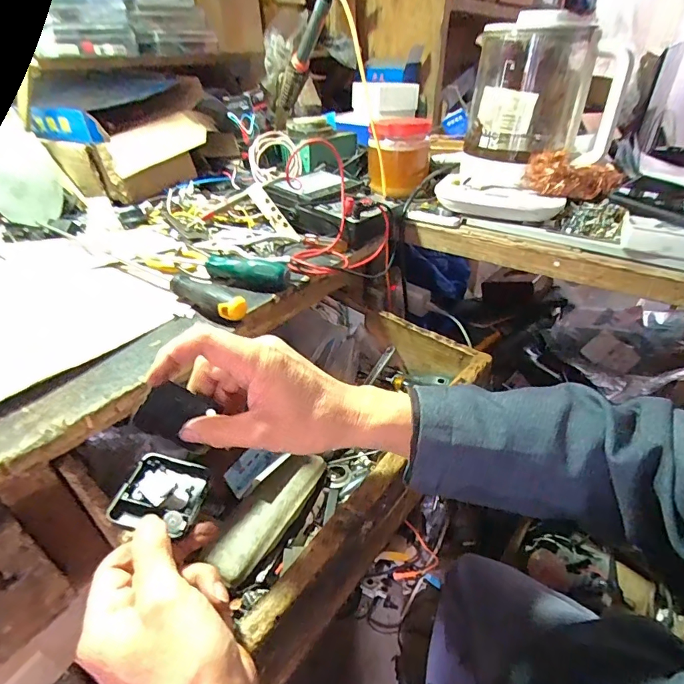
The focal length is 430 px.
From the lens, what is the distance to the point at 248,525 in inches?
16.33

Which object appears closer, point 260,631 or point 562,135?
point 260,631

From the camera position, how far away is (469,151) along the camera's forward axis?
63.6 cm

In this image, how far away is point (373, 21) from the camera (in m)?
1.009

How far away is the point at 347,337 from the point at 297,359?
0.298 m

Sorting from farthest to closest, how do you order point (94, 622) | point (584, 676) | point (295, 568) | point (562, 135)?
point (562, 135) > point (584, 676) > point (295, 568) > point (94, 622)

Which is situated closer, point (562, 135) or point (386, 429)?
point (386, 429)

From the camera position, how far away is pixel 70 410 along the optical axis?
33.4cm

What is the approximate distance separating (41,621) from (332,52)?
1080 mm

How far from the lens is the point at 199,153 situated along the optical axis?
0.737m

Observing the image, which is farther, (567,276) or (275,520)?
(567,276)

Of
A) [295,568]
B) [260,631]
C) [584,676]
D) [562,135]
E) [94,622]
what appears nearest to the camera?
[94,622]

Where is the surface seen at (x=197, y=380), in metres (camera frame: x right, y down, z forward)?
(-0.107, 0.028, 0.322)

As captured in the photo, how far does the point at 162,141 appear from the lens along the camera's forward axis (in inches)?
26.91

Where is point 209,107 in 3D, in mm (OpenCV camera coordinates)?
(-224, -396, 736)

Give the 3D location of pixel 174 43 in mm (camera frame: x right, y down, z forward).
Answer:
(-233, -416, 605)

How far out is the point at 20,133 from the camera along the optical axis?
55.2cm

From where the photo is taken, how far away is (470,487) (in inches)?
13.48

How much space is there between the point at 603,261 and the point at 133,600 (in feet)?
1.791

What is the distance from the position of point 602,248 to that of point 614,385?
0.356m

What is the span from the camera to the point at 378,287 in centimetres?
69.2

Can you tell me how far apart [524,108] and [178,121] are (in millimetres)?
577

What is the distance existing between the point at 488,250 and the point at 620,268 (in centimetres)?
15.0
